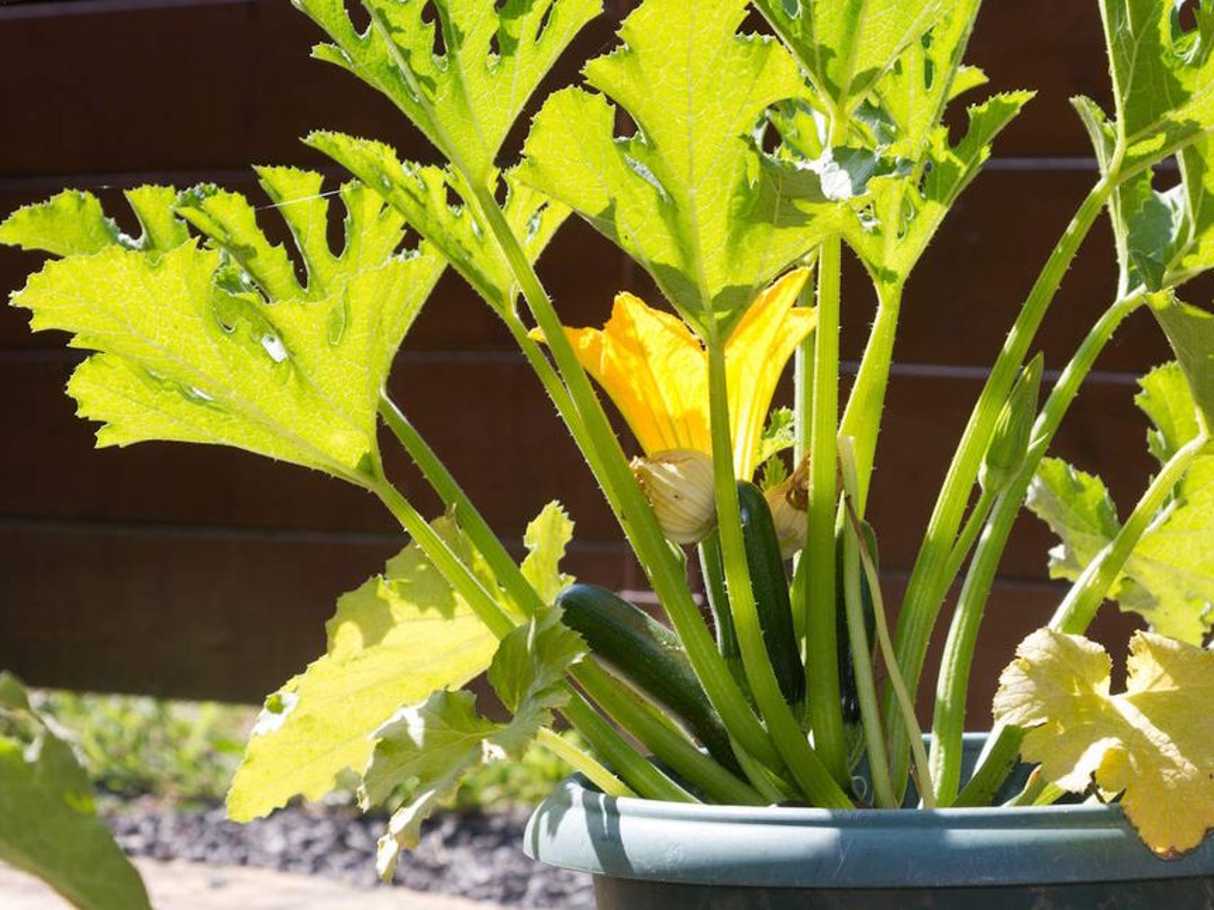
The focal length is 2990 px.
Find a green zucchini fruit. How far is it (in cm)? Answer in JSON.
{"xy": [762, 590], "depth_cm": 154.4}
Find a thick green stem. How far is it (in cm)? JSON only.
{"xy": [630, 506], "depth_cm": 150.7}
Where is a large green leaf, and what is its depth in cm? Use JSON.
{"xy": [231, 319], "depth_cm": 145.3}
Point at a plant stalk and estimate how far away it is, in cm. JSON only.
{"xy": [978, 445], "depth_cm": 155.8}
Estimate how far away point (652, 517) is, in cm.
152.0
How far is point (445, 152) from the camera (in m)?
1.42
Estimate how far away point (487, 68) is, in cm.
145.3
